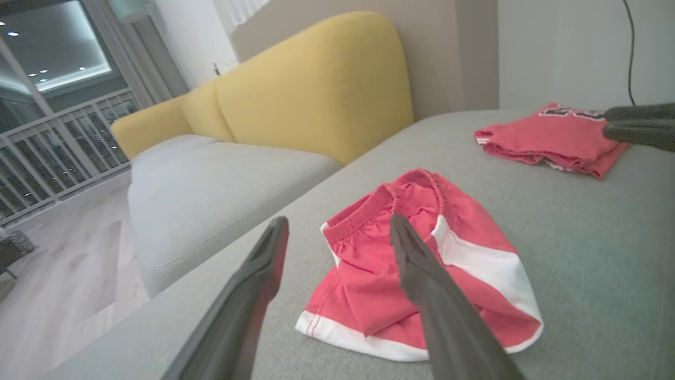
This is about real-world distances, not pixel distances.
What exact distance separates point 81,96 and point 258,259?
423.1 cm

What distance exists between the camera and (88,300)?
1137 millimetres

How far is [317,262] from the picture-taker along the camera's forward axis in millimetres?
311

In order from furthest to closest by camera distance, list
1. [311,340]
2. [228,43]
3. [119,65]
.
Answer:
[119,65], [228,43], [311,340]

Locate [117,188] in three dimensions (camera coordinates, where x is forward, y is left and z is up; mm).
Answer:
(2967, 2607, 149)

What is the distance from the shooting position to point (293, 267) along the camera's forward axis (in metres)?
0.317

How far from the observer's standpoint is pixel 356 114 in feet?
2.405

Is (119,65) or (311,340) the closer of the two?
(311,340)

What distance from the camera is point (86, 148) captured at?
9.662 feet

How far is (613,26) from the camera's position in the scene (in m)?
0.611

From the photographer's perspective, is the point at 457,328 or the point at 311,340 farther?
the point at 311,340

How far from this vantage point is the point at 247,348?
2.48 inches

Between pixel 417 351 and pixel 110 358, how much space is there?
13.78 inches

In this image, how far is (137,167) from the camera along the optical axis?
5.460 ft

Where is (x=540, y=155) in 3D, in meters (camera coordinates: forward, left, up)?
(0.356, -0.286, 0.065)

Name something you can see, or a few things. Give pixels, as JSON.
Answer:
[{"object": "window", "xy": [48, 58]}]

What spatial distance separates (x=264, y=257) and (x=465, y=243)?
194 millimetres

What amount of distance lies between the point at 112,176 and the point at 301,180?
12.064ft
